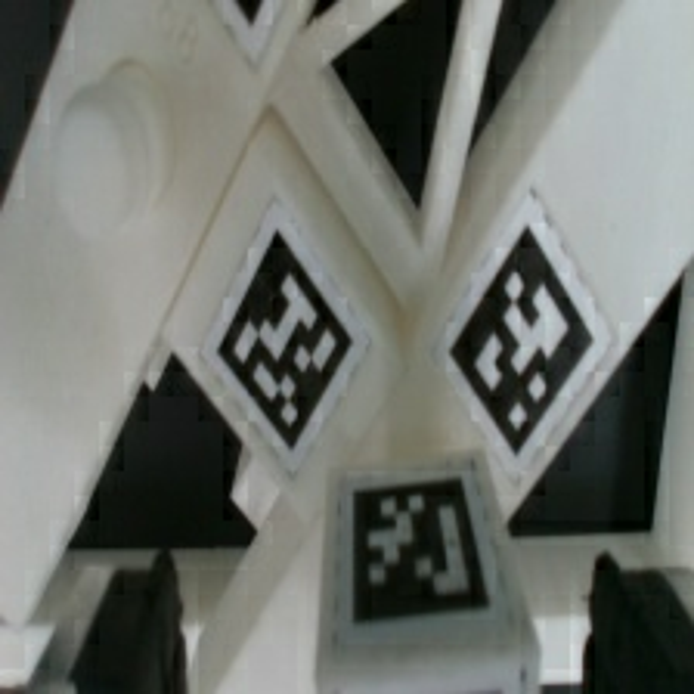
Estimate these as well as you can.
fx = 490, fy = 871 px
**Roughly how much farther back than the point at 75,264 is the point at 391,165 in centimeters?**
Measured from the camera, the point at 391,165 sits behind the point at 75,264 by 9.1 centimetres.

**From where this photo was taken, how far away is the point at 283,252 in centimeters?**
As far as I can tell, the point at 283,252 is 9.8 centimetres from the camera.

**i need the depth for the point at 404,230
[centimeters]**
The point at 404,230 sits 10.5 centimetres from the camera.

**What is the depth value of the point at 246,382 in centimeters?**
Seen from the camera, the point at 246,382 lies at a depth of 10.5 centimetres.

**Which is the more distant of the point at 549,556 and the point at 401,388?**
Comparing the point at 401,388 and the point at 549,556, the more distant object is the point at 549,556.

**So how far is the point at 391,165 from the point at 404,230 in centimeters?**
The Euclidean distance from the point at 391,165 to the point at 404,230 measures 8.8 centimetres.

